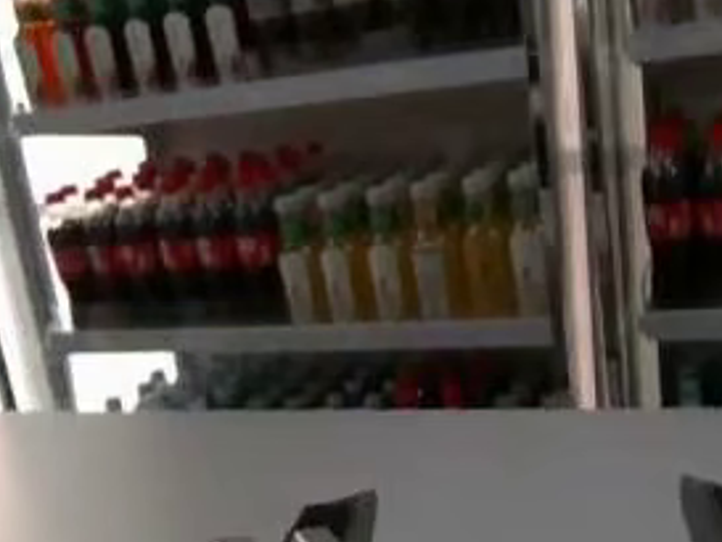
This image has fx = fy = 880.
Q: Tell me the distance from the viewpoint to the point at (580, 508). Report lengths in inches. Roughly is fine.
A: 20 in
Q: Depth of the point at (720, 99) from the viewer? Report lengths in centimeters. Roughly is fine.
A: 131 cm
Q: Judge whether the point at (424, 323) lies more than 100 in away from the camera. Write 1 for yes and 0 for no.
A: 0
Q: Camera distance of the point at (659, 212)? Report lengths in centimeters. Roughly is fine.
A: 108 cm
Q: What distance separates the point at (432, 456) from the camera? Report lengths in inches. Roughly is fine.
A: 24 in
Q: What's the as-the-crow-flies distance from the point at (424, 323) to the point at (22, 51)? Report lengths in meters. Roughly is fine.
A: 0.80 m
